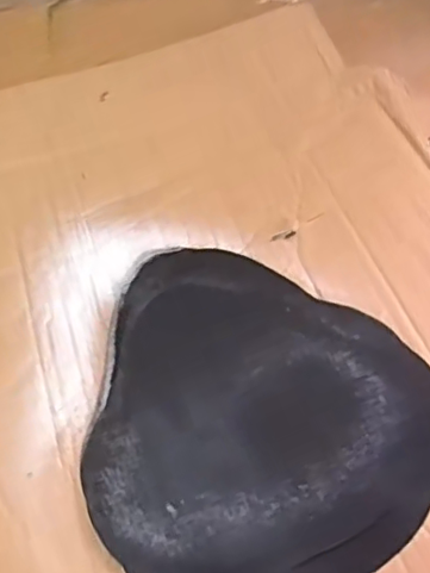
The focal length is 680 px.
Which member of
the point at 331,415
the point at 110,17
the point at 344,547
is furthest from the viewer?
the point at 110,17

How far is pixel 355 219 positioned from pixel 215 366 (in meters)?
0.262

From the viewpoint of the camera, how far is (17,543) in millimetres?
623

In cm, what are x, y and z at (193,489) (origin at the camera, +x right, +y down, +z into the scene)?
(-2.0, 19.1, 64.0)

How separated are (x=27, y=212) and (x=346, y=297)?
42.0 centimetres

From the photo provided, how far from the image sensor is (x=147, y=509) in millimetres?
633

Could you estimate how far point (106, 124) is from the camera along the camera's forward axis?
0.959m

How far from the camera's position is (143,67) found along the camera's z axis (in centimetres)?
101.3

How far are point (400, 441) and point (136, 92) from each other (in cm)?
62.3

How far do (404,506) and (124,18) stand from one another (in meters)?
0.929

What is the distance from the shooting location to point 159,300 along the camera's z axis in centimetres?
75.6

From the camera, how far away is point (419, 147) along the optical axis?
868 millimetres

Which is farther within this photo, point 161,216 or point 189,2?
point 189,2

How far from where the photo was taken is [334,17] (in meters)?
1.148

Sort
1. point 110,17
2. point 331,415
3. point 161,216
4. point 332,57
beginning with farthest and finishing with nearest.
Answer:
1. point 110,17
2. point 332,57
3. point 161,216
4. point 331,415

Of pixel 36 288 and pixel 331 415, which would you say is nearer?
pixel 331 415

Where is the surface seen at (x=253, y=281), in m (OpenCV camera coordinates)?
(0.043, -0.005, 0.768)

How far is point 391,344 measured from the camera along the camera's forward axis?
0.705 meters

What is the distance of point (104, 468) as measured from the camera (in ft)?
2.177

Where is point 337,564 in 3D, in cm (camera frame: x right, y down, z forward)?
(10.8, 24.5, 59.2)

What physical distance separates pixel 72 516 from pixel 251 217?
16.17 inches

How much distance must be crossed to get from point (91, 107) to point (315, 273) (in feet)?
1.389

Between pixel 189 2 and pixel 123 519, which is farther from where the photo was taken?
pixel 189 2
